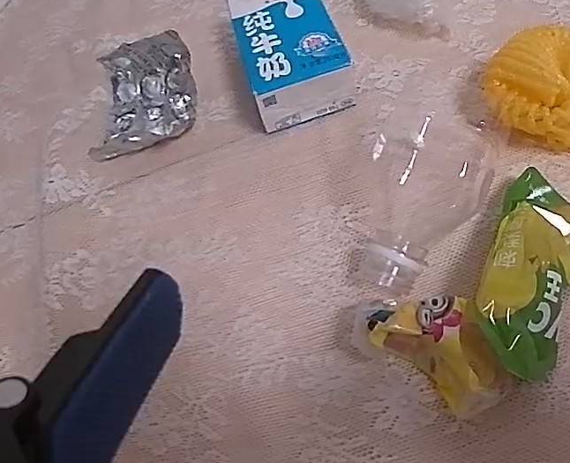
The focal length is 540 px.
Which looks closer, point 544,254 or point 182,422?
point 544,254

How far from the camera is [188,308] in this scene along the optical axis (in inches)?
11.93

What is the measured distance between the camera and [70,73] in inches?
16.43

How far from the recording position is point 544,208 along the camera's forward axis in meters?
0.267

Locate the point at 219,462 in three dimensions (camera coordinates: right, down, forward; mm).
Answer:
(-37, 117, 259)

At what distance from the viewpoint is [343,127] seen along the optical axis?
34.2 cm

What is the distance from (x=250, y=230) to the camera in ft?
1.048

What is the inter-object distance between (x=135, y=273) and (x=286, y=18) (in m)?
0.189

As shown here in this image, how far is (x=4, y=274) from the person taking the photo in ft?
1.108

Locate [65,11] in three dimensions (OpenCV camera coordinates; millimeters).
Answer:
(-221, -198, 466)

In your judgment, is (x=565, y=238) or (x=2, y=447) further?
(x=565, y=238)

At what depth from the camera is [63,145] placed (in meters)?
0.380

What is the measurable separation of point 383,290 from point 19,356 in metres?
0.226

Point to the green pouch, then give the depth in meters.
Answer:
(534, 272), 0.238 meters

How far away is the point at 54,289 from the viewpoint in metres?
0.325

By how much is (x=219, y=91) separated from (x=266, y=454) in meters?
0.244

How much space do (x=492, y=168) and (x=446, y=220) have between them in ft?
0.149

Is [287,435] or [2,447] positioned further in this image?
[287,435]
